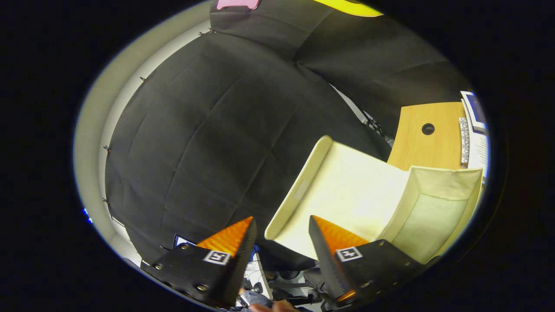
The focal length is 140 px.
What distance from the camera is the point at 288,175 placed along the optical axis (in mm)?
704

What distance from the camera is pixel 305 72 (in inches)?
25.37

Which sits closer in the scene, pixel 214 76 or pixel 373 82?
pixel 373 82

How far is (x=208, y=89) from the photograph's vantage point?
1.817ft

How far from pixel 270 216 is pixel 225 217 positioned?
24.1 cm

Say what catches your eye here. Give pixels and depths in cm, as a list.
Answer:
- black booth cloth [208, 143]: 58.9 cm

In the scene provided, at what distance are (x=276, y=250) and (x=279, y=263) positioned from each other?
19.3 cm

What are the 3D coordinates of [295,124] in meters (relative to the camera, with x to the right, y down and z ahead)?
(0.064, -0.210, 0.678)

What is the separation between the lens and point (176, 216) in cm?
58.0

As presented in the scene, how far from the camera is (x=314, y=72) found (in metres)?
0.651

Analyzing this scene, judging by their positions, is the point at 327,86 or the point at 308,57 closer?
the point at 308,57

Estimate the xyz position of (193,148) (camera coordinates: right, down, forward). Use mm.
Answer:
(-418, -69, 572)

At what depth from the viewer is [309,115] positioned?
685 millimetres

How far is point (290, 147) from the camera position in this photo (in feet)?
2.263

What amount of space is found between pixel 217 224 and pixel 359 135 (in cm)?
101.4

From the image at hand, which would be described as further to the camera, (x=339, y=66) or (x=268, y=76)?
(x=268, y=76)

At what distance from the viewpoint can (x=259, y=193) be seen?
677 millimetres

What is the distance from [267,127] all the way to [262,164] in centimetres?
20.1
